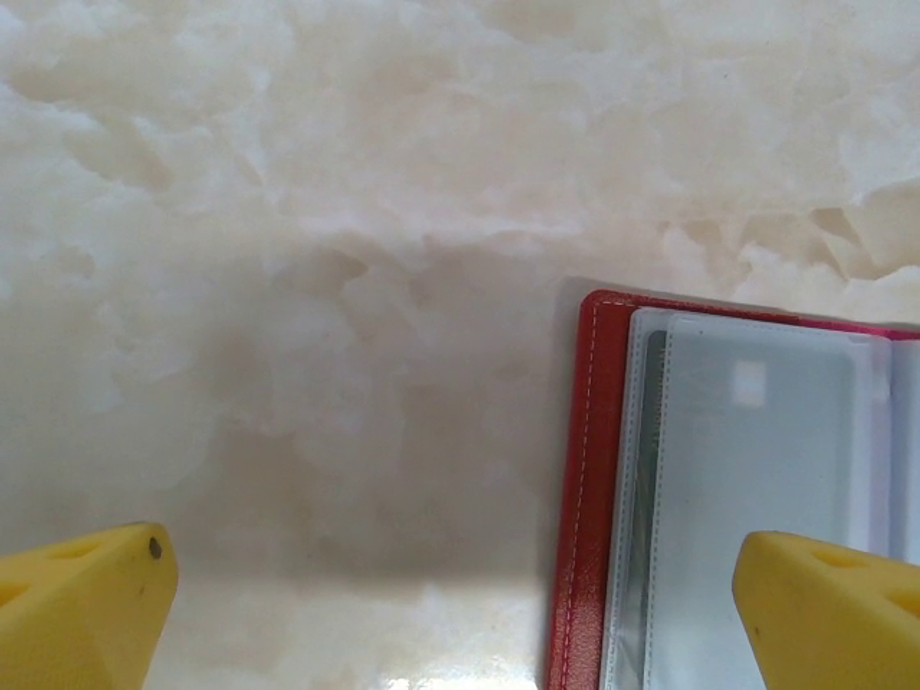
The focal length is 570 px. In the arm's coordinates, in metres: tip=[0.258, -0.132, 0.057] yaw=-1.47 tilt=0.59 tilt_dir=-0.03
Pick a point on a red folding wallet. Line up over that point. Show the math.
Red folding wallet: at (585, 523)
Where the gripper would land: (437, 512)
Offset right in the image ≈ 0.037 m
Offset up in the image ≈ -0.004 m
Image right, in the arm's axes = (cos(yaw), sin(yaw)) = (cos(-1.47), sin(-1.47)) = (0.101, -0.995)
Image up, in the arm's axes = (-sin(yaw), cos(yaw)) = (0.995, 0.101)
Move = offset right × image right + offset up × image up = 0.037 × (0.101, -0.995) + (-0.004) × (0.995, 0.101) = (0.000, -0.037) m
New position = tip + move = (0.258, -0.132) + (0.000, -0.037) = (0.258, -0.169) m
Distance to move = √(0.000² + (-0.037)²) = 0.037 m
Lined up before moving (within 0.02 m)? 0.037 ≥ 0.02, so no
